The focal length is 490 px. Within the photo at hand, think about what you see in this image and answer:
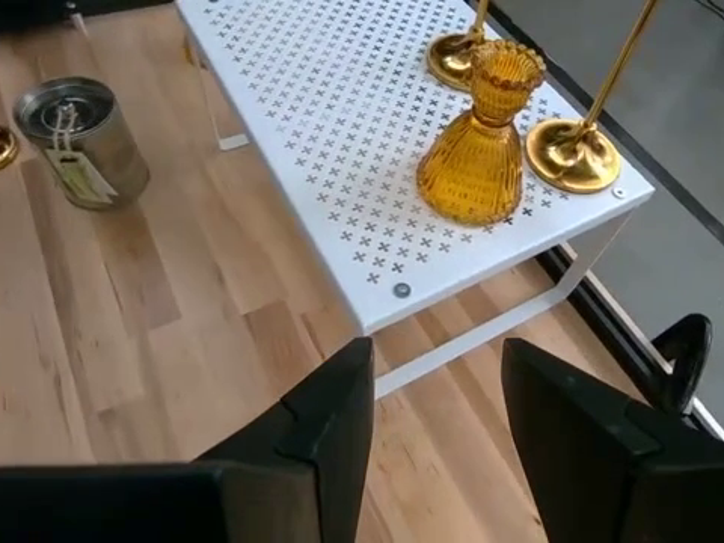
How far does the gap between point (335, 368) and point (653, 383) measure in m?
0.41

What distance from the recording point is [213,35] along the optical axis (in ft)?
1.25

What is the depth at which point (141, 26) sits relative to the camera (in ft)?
2.08

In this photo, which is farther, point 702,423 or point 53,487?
point 702,423

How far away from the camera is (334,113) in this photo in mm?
344

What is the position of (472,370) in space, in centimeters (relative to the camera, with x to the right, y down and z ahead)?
(9.5, 8.4, 41.3)

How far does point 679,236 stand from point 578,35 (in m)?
1.13

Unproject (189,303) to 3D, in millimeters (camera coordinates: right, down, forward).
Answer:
(-146, 28, 432)

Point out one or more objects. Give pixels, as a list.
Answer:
- ribbed amber-orange glass holder (480,138)

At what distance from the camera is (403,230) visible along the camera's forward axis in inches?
11.57

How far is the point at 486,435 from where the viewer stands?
1.263 feet

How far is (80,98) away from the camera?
16.77 inches

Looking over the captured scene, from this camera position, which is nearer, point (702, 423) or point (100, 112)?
point (702, 423)

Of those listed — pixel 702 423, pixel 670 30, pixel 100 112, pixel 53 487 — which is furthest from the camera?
pixel 670 30

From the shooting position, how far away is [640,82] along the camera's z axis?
6.603 ft

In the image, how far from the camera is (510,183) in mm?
285

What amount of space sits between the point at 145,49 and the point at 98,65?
57 mm

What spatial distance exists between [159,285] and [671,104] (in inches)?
87.47
